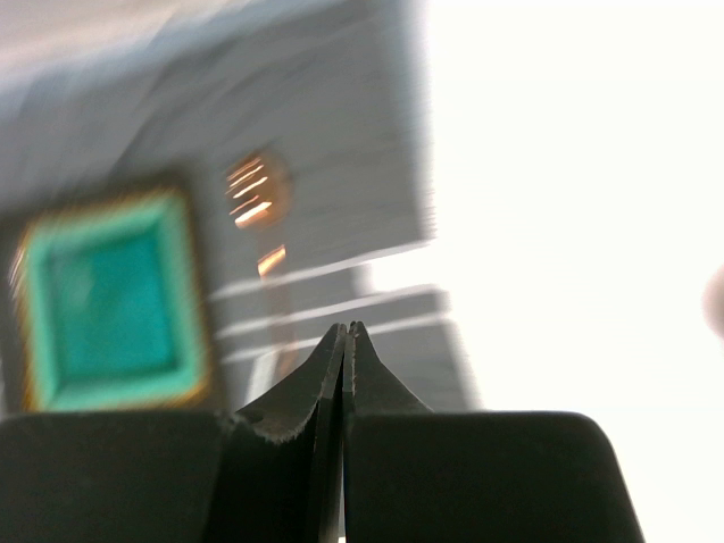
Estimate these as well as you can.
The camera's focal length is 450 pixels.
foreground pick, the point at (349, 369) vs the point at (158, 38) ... point at (349, 369)
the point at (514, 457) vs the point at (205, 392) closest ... point at (514, 457)
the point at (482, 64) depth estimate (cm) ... 33.9
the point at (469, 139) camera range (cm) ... 33.7
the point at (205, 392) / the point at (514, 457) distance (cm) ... 35.8
